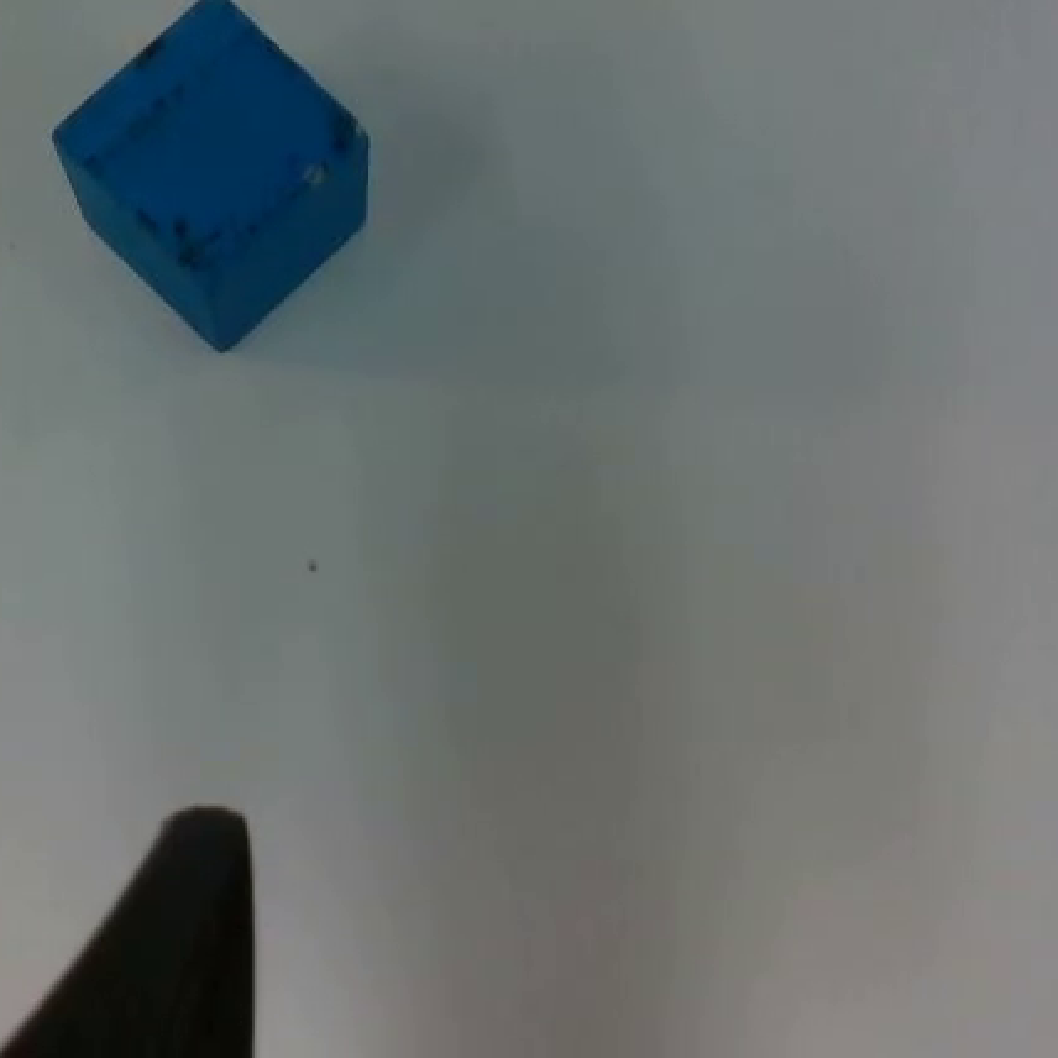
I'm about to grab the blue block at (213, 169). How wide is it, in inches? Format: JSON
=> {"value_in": 2.5}
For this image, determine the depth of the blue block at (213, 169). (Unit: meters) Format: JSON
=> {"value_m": 0.321}
